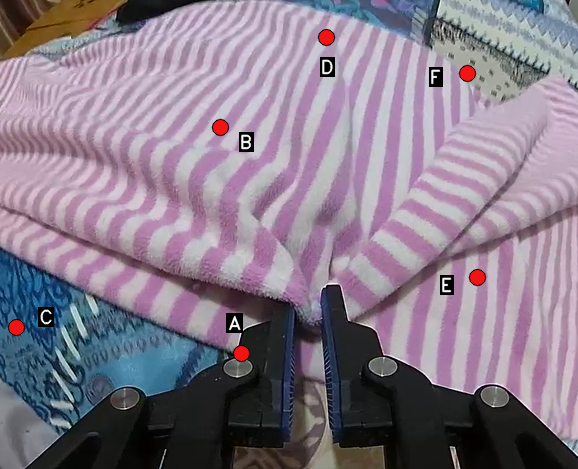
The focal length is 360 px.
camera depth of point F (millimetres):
295
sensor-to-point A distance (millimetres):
89
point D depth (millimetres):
226
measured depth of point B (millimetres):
172
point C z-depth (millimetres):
125
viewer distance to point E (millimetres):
143
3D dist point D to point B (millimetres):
117
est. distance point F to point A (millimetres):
333
